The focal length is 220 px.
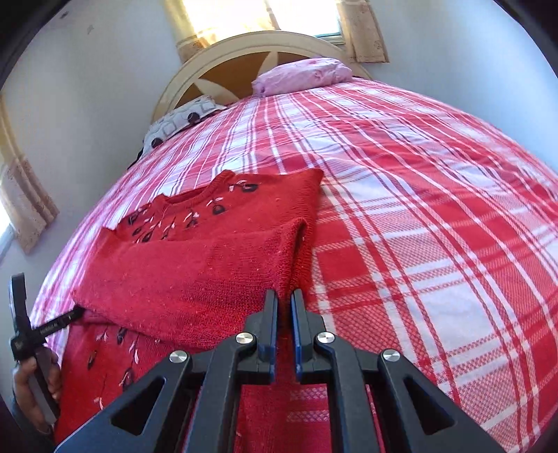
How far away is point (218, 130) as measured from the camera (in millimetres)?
690

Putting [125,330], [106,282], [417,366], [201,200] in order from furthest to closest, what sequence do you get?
1. [201,200]
2. [106,282]
3. [125,330]
4. [417,366]

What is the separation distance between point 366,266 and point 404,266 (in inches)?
1.15

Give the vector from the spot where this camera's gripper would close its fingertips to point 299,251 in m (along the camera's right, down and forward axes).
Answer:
(0.012, -0.028, 0.023)

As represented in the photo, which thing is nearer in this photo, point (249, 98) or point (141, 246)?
point (141, 246)

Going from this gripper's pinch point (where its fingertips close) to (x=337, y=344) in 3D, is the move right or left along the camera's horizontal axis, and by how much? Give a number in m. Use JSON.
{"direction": "right", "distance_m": 0.020}

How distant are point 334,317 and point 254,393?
0.219ft

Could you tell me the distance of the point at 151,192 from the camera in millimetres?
428

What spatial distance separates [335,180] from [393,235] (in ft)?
0.368

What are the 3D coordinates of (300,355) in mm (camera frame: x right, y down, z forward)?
(7, 42, 70)

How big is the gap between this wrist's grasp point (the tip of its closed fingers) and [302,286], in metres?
0.018

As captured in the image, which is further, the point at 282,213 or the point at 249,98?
the point at 249,98

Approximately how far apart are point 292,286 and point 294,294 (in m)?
0.018

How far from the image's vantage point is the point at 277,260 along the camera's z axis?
139 millimetres

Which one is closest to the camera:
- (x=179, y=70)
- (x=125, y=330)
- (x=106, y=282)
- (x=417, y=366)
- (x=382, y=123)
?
(x=417, y=366)

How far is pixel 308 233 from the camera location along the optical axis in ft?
0.570

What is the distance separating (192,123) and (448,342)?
55.97 inches

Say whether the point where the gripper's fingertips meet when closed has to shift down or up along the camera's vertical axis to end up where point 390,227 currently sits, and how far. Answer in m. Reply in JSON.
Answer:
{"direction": "up", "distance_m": 0.047}

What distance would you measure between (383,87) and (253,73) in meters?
1.022

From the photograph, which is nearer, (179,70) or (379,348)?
(379,348)

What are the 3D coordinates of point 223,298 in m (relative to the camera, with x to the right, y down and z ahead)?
(-0.040, 0.040, 0.140)

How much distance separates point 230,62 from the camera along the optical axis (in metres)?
1.137

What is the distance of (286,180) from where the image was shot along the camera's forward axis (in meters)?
0.253

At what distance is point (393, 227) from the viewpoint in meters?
0.166

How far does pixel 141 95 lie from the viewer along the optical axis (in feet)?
4.057

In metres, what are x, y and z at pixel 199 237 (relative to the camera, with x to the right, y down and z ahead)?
(-0.091, -0.002, 0.227)

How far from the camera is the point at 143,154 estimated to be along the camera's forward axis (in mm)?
1069
